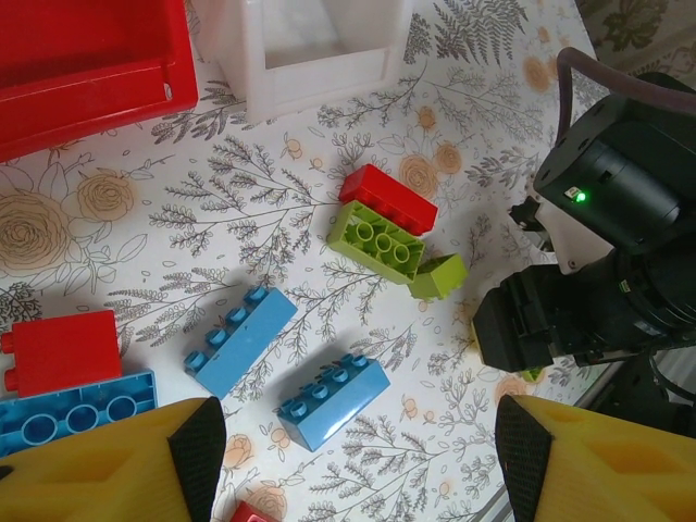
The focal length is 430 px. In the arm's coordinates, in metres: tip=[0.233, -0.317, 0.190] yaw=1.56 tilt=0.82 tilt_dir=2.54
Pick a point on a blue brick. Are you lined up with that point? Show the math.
Blue brick: pixel (39, 419)
Going straight down, the gripper lands at: (214, 379)
Error right in the image ~ -0.073 m
Error up in the image ~ -0.016 m
Image right, in the arm's axes = (cos(yaw), sin(yaw)) = (cos(1.56), sin(1.56)) = (0.011, 1.000)
Image up, in the arm's axes = (-sin(yaw), cos(yaw)) = (-1.000, 0.011)
Move = error right * image right + error up * image up = -0.073 * (0.011, 1.000) + (-0.016) * (-1.000, 0.011) = (0.015, -0.073) m
Target = tip + move = (0.233, -0.317) + (0.015, -0.073) = (0.248, -0.390) m
Length of the move = sqrt(0.015**2 + (-0.073)**2) = 0.075 m
Lined up (within 0.02 m)? 0.075 >= 0.02, so no
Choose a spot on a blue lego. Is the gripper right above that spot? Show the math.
Blue lego: pixel (255, 325)
Going straight down, the gripper lands at: (214, 379)
Error right in the image ~ 0.020 m
Error up in the image ~ 0.027 m
Image right, in the arm's axes = (cos(yaw), sin(yaw)) = (cos(1.56), sin(1.56)) = (0.011, 1.000)
Image up, in the arm's axes = (-sin(yaw), cos(yaw)) = (-1.000, 0.011)
Move = error right * image right + error up * image up = 0.020 * (0.011, 1.000) + 0.027 * (-1.000, 0.011) = (-0.027, 0.020) m
Target = tip + move = (0.233, -0.317) + (-0.027, 0.020) = (0.206, -0.297) m
Length of the move = sqrt((-0.027)**2 + 0.020**2) = 0.034 m
Lined up (within 0.02 m)? 0.034 >= 0.02, so no
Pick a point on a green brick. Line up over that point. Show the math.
Green brick: pixel (363, 236)
Going straight down, the gripper lands at: (214, 379)
Error right in the image ~ 0.098 m
Error up in the image ~ 0.089 m
Image right, in the arm's axes = (cos(yaw), sin(yaw)) = (cos(1.56), sin(1.56)) = (0.011, 1.000)
Image up, in the arm's axes = (-sin(yaw), cos(yaw)) = (-1.000, 0.011)
Move = error right * image right + error up * image up = 0.098 * (0.011, 1.000) + 0.089 * (-1.000, 0.011) = (-0.088, 0.099) m
Target = tip + move = (0.233, -0.317) + (-0.088, 0.099) = (0.145, -0.218) m
Length of the move = sqrt((-0.088)**2 + 0.099**2) = 0.132 m
Lined up before the move (within 0.02 m)? 0.132 >= 0.02, so no
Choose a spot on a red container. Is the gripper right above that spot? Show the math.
Red container: pixel (69, 48)
Going straight down, the gripper lands at: (214, 379)
Error right in the image ~ -0.081 m
Error up in the image ~ 0.175 m
Image right, in the arm's axes = (cos(yaw), sin(yaw)) = (cos(1.56), sin(1.56)) = (0.011, 1.000)
Image up, in the arm's axes = (-sin(yaw), cos(yaw)) = (-1.000, 0.011)
Move = error right * image right + error up * image up = -0.081 * (0.011, 1.000) + 0.175 * (-1.000, 0.011) = (-0.176, -0.079) m
Target = tip + move = (0.233, -0.317) + (-0.176, -0.079) = (0.057, -0.396) m
Length of the move = sqrt((-0.176)**2 + (-0.079)**2) = 0.193 m
Lined up (within 0.02 m)? 0.193 >= 0.02, so no
